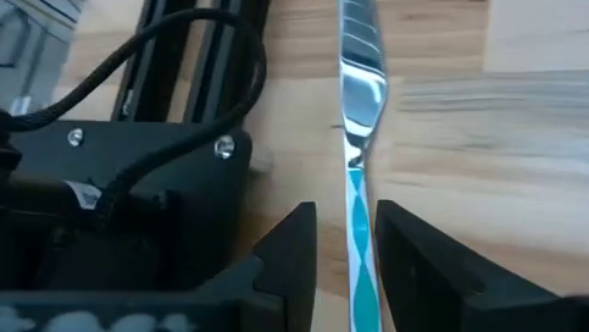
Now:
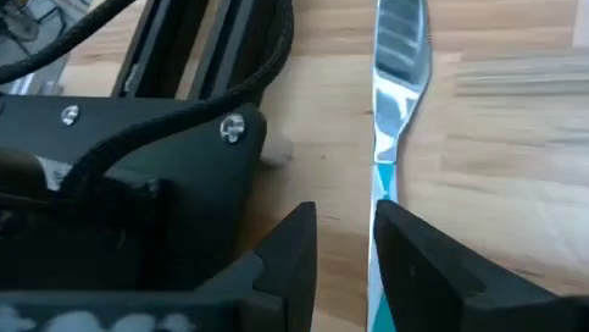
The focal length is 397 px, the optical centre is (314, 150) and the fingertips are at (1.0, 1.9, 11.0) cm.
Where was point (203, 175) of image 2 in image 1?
[203, 185]
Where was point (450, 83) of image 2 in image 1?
[395, 101]
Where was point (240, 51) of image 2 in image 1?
[224, 80]
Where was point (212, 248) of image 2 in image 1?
[218, 243]
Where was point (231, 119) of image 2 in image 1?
[222, 139]
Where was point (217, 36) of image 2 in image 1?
[203, 66]
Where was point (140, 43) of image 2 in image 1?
[133, 72]
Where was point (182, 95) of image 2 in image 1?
[174, 114]
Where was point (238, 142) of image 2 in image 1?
[230, 158]
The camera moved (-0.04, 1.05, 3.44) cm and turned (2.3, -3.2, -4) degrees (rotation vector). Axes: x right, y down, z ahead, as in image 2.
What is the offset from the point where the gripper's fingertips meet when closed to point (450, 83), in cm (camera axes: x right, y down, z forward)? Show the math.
Same point in image 1: (395, 101)
Lens distortion: small
Corrected for the turn = (395, 101) rotated by (-2.3, 3.2, 4) degrees = (421, 123)
Shift in y = 123 - 83 = 40 px
Pixels from centre = 123 - 150 = -27 px
Depth = (focal length · move down - pixels from centre · move ahead) / shift = (397 · 1.05 - (-27) · 3.44) / 40 = (416.85 - (-92.88)) / 40 = 509.73 / 40 = 12.7 cm
Right of the camera = (x - centre x) · depth / focal length = (450 - 314) · 12.7 / 397 = 4.4 cm
Down from the camera = (y - centre y) · depth / focal length = (83 - 150) · 12.7 / 397 = -2.1 cm
From the fingertips = (right, down, depth) - fingertips = (4.4, -2.1, 12.7) - (1.0, 1.9, 11.0) = (3.4, -4.0, 1.7) cm
If I closed now, would that point be between the fingertips? no
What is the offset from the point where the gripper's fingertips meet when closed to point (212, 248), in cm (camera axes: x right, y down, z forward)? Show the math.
Same point in image 1: (218, 243)
Lens distortion: small
Corrected for the turn = (218, 243) rotated by (-2.3, 3.2, 4) degrees = (234, 253)
Shift in x = 234 - 212 = 22 px
Pixels from centre = 234 - 314 = -80 px
Depth = (focal length · move right - pixels from centre · move ahead) / shift = (397 · (-0.04) - (-80) · 3.44) / 22 = (-15.88 - (-275.2)) / 22 = 259.32 / 22 = 11.8 cm
Right of the camera = (x - centre x) · depth / focal length = (212 - 314) · 11.8 / 397 = -3.0 cm
Down from the camera = (y - centre y) · depth / focal length = (248 - 150) · 11.8 / 397 = 2.9 cm
From the fingertips = (right, down, depth) - fingertips = (-3.0, 2.9, 11.8) - (1.0, 1.9, 11.0) = (-4.0, 1.0, 0.8) cm
If I closed now, would that point be between the fingertips? maybe
